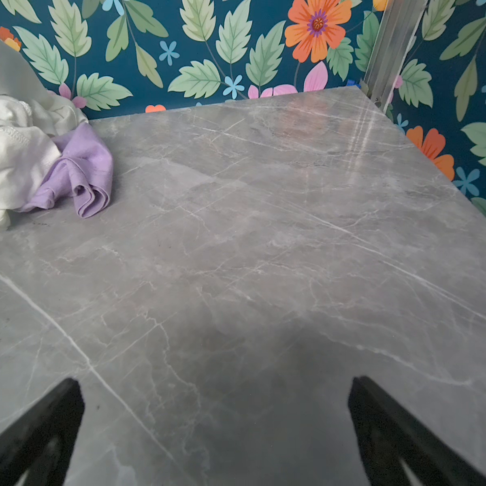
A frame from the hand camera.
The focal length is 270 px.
Input: Across and up/down, how far is the lilac cloth seen at 81,168 from where the TCP is pointing?
1. 12.5 cm to the left, 2.4 cm down
2. 12.5 cm to the right, 2.4 cm up
3. 12.5 cm to the left, 2.4 cm up
4. 12.5 cm to the right, 2.4 cm down
Output: 3.
Input: The lilac cloth seen at 81,168: how far in front of the fingers, along the direction the hand points?
1. 20.3 cm
2. 28.7 cm
Output: 1.
